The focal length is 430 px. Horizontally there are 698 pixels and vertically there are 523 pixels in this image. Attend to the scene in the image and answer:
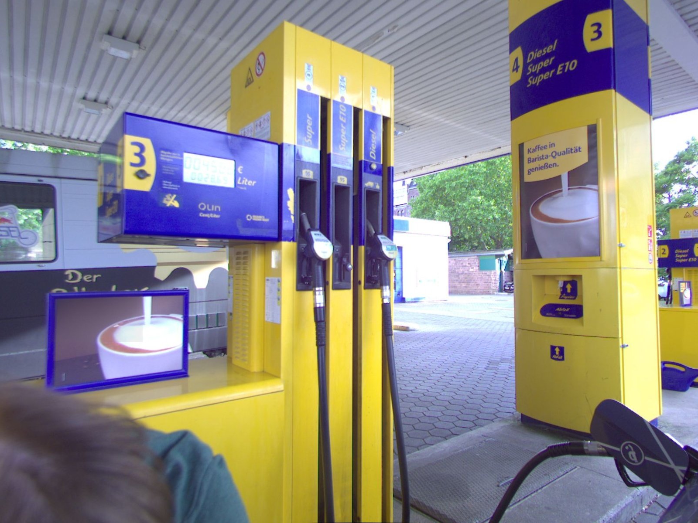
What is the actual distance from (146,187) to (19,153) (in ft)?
13.6

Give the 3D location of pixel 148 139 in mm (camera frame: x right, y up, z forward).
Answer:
(-625, 367, 1367)

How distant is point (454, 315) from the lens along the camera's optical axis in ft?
53.1

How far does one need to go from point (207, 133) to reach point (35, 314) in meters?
4.14

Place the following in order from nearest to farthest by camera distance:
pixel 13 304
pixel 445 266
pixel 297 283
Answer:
pixel 13 304, pixel 297 283, pixel 445 266

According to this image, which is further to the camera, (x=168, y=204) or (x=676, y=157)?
(x=676, y=157)

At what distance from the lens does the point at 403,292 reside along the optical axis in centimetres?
2346

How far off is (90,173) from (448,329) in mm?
8977

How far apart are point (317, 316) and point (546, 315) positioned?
881cm

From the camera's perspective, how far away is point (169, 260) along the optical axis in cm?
502

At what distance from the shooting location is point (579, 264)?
3312 millimetres

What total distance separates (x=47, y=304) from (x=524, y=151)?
15.7 ft

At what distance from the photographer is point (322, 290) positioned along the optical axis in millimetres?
20124

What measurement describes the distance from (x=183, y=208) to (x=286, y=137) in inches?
16.5

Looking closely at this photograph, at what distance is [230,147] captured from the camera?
5.02 feet

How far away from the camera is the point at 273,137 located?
1.42 metres

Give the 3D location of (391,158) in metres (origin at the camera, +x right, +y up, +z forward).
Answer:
(0.18, 0.40, 1.76)

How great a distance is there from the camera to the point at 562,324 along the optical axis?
13503 millimetres

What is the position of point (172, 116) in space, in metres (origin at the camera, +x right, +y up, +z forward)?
(-0.49, 0.39, 1.21)

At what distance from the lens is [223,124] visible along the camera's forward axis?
51.9 inches

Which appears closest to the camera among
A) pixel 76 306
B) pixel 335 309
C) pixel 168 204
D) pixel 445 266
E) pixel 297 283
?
pixel 168 204

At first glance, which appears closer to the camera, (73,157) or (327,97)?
(327,97)
